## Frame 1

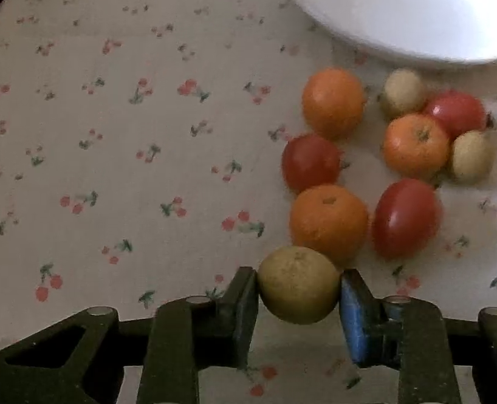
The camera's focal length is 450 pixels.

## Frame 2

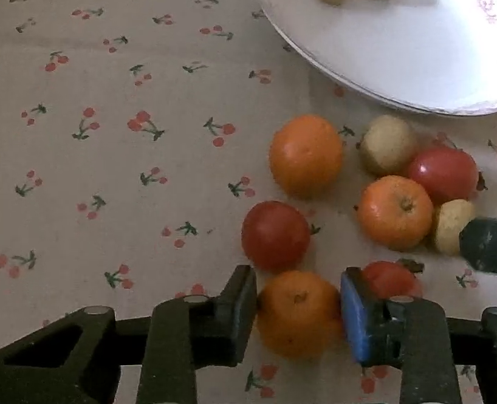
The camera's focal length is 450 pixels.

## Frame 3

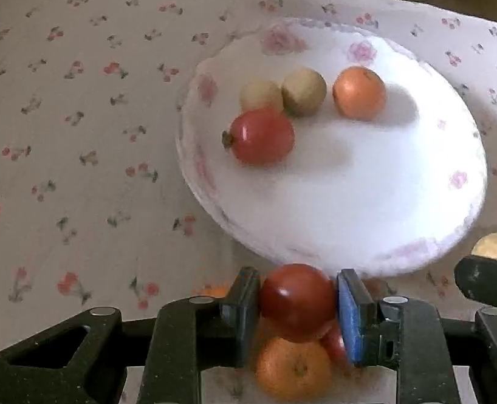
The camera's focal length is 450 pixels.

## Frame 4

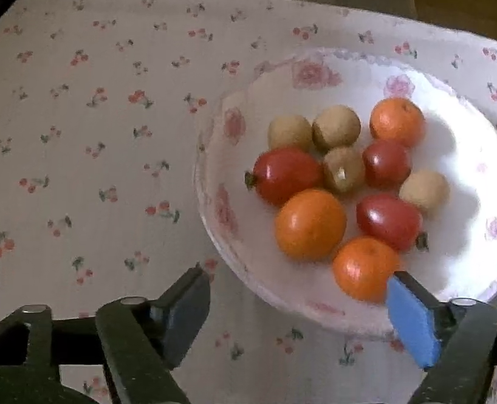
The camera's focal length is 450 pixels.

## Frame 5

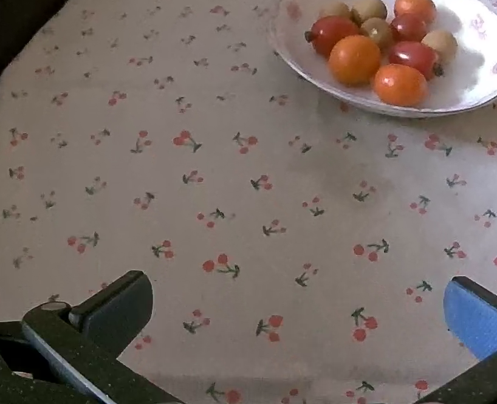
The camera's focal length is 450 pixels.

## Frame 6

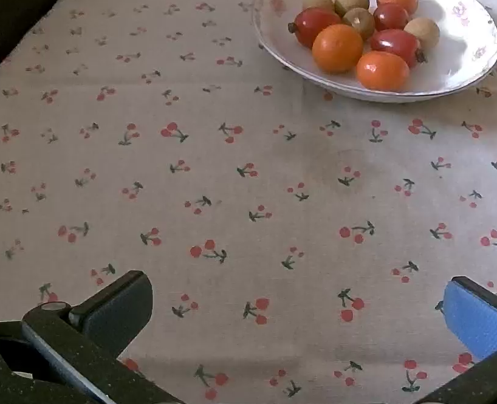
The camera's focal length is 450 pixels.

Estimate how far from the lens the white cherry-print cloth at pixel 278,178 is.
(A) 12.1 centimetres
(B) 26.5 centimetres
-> (B) 26.5 centimetres
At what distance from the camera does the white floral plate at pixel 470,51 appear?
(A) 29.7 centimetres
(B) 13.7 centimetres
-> (A) 29.7 centimetres
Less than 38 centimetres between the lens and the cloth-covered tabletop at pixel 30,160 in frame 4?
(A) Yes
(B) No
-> (A) Yes
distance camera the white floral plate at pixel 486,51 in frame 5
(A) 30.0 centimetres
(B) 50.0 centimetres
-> (A) 30.0 centimetres
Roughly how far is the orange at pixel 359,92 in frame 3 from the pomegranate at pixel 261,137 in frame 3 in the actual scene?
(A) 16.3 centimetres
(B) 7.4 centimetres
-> (B) 7.4 centimetres
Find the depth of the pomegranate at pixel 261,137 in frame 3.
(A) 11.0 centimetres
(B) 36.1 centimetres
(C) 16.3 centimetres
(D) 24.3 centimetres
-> (D) 24.3 centimetres
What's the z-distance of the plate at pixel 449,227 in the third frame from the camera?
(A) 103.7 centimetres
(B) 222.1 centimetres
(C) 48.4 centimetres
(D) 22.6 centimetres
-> (D) 22.6 centimetres
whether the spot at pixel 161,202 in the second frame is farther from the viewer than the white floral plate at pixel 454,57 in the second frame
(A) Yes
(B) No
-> (B) No
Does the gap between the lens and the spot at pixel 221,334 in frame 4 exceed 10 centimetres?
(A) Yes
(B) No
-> (A) Yes
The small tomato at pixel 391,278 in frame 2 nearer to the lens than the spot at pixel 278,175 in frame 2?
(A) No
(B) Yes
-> (B) Yes
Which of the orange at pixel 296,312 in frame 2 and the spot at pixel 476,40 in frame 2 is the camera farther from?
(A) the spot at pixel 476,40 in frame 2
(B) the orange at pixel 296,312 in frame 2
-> (A) the spot at pixel 476,40 in frame 2
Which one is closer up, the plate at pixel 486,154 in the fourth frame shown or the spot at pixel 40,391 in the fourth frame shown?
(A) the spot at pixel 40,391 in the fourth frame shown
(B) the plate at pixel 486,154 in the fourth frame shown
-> (A) the spot at pixel 40,391 in the fourth frame shown
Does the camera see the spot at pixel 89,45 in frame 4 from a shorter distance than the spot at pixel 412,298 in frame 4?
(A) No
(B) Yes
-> (A) No
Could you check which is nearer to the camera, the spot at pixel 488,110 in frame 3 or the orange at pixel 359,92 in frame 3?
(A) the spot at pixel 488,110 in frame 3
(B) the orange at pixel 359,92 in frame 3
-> (B) the orange at pixel 359,92 in frame 3
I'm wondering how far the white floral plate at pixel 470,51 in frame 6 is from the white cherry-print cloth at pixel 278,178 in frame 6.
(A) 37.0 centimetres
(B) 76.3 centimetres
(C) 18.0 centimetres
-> (C) 18.0 centimetres
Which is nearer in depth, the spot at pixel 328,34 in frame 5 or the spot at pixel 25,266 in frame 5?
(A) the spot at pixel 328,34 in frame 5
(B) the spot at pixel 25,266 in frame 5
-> (B) the spot at pixel 25,266 in frame 5
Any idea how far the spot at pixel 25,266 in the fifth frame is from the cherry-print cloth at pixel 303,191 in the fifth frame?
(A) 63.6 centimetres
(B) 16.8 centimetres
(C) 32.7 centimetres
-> (B) 16.8 centimetres
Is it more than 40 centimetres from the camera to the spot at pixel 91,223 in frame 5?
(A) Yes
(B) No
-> (B) No
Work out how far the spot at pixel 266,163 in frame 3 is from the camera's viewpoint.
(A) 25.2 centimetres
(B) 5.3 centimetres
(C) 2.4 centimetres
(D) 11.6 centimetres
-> (A) 25.2 centimetres
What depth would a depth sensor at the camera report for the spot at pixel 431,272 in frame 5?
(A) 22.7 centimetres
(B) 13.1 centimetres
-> (A) 22.7 centimetres
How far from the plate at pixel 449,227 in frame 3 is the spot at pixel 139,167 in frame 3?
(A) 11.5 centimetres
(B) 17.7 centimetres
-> (B) 17.7 centimetres
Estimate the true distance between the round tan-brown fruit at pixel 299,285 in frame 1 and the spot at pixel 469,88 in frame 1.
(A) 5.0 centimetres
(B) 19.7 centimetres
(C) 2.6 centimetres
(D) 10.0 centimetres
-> (B) 19.7 centimetres
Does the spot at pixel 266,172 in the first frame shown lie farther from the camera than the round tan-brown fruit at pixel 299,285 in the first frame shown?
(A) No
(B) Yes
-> (B) Yes
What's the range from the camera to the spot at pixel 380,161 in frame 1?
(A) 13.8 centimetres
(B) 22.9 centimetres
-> (B) 22.9 centimetres
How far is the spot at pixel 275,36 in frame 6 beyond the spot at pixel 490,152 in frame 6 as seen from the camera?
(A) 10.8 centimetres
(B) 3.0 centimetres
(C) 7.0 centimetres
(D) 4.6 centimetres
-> (D) 4.6 centimetres
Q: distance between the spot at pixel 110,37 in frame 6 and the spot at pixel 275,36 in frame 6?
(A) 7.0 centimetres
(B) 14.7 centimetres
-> (B) 14.7 centimetres
